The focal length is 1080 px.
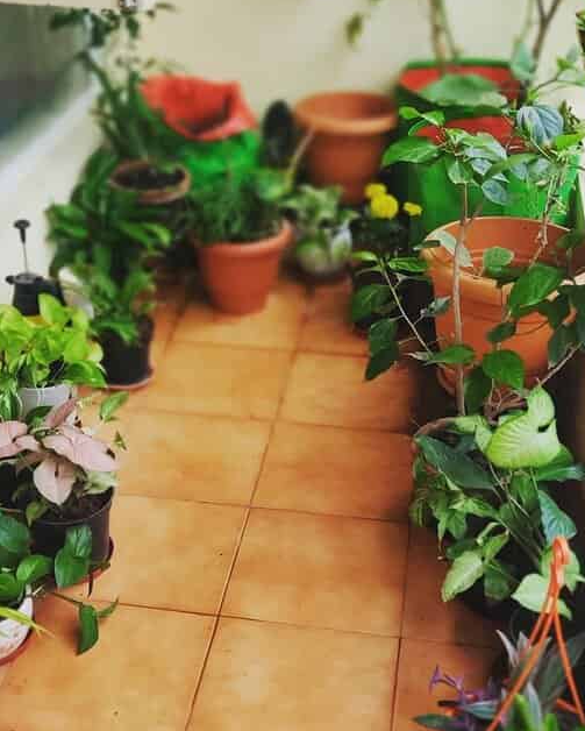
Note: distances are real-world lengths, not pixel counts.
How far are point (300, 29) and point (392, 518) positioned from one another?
1978 mm

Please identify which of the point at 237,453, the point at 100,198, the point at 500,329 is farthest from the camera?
the point at 100,198

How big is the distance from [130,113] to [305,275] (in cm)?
79

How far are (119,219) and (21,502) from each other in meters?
1.23

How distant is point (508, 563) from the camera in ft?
7.27

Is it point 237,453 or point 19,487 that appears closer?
point 19,487

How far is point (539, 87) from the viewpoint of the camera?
297 centimetres

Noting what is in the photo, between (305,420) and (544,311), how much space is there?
1.08 metres

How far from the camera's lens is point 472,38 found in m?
3.79

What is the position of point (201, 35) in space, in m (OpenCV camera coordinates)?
(-0.33, -1.18, 3.92)

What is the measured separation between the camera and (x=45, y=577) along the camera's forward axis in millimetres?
2390

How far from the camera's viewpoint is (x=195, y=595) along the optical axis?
242 cm

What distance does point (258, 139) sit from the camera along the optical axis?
12.3ft

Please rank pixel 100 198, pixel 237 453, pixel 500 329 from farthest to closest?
pixel 100 198 → pixel 237 453 → pixel 500 329

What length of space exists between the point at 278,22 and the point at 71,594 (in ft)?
7.51

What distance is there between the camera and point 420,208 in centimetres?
267

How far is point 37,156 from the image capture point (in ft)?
10.7

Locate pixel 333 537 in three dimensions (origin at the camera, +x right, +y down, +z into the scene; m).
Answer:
(0.10, 0.41, 2.59)

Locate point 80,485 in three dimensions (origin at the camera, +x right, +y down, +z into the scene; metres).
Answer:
(-0.46, 0.26, 2.34)

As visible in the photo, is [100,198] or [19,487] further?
[100,198]

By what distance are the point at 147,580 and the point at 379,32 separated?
223 centimetres

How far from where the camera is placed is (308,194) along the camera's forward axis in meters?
3.61

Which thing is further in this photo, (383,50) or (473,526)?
(383,50)
